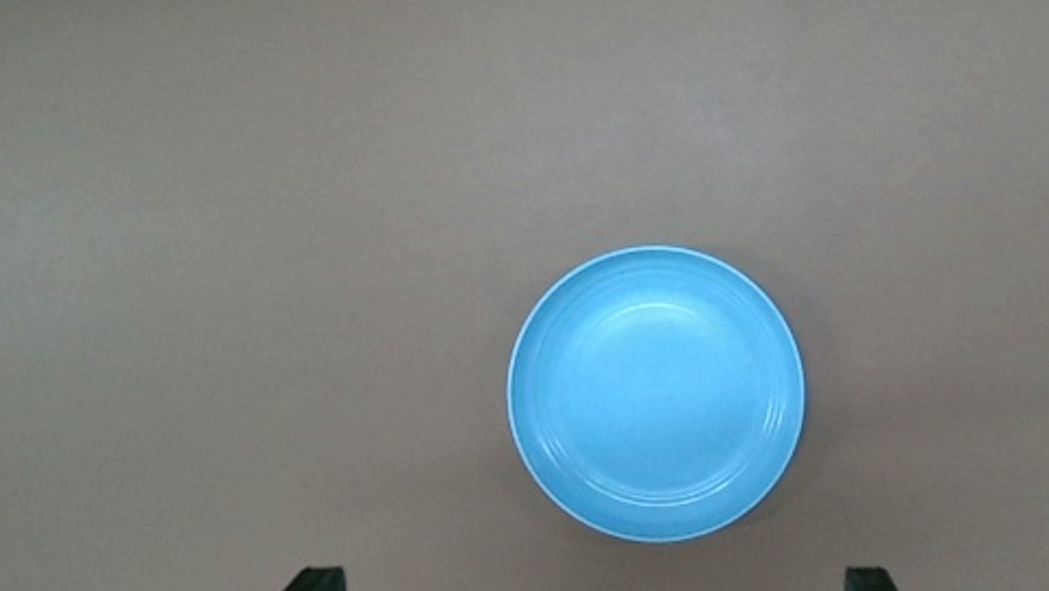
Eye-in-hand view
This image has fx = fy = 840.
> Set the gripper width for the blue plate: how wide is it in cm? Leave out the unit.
19.6
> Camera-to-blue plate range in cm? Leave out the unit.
57.4
